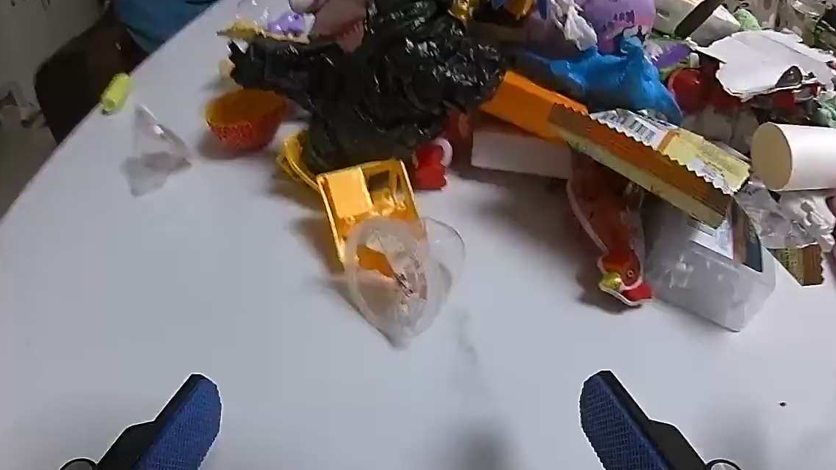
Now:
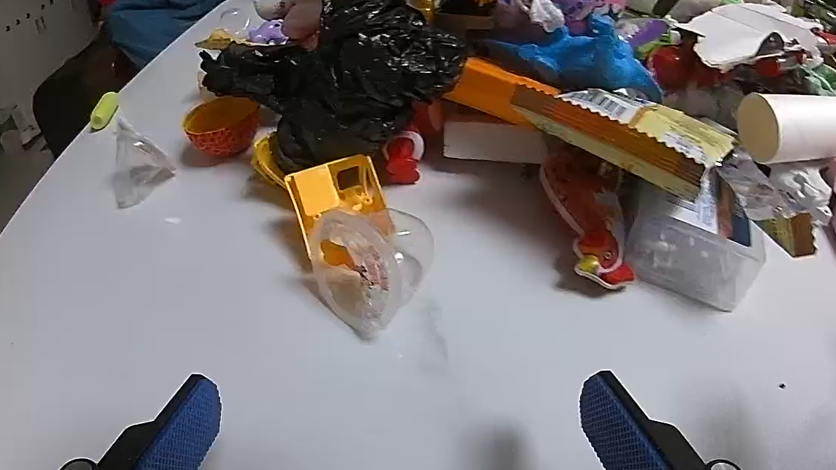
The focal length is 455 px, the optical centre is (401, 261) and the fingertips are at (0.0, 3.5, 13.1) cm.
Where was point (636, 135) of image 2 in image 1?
[667, 162]
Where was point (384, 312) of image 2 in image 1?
[420, 320]
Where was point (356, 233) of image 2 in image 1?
[395, 240]
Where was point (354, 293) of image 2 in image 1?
[386, 299]
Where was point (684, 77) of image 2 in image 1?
[703, 101]
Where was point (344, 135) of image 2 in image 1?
[381, 140]
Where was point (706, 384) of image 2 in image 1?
[715, 399]
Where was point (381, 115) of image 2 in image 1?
[418, 121]
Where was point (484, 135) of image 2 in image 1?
[511, 146]
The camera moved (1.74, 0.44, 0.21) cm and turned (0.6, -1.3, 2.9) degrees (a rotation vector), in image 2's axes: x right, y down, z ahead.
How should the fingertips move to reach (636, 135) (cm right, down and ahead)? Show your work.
In image 1: (667, 162)
Lens distortion: too large to triangulate
Depth ≈ 14.6 cm
Right of the camera ≈ 8.6 cm
Down from the camera ≈ -4.6 cm
Offset = (right, down, depth) - fingertips = (8.6, -4.6, 14.6) - (0.0, 3.5, 13.1) = (8.6, -8.1, 1.5) cm
Between the fingers? no
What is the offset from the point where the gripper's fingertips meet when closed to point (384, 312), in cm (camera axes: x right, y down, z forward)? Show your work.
In image 1: (420, 320)
Lens distortion: small
Corrected for the turn = (420, 320) rotated by (-0.6, 1.3, -2.9) degrees = (433, 324)
Shift in x = 433 - 384 = 49 px
Pixels from centre = 433 - 401 = 32 px
Depth = (focal length · move right - pixels from centre · move ahead) / shift = (455 · 1.74 - 32 · 0.21) / 49 = (791.7 - 6.72) / 49 = 784.98 / 49 = 16.0 cm
Right of the camera = (x - centre x) · depth / focal length = (384 - 401) · 16.0 / 455 = -0.6 cm
Down from the camera = (y - centre y) · depth / focal length = (312 - 261) · 16.0 / 455 = 1.8 cm
Offset = (right, down, depth) - fingertips = (-0.6, 1.8, 16.0) - (0.0, 3.5, 13.1) = (-0.6, -1.7, 2.9) cm
Between the fingers? no
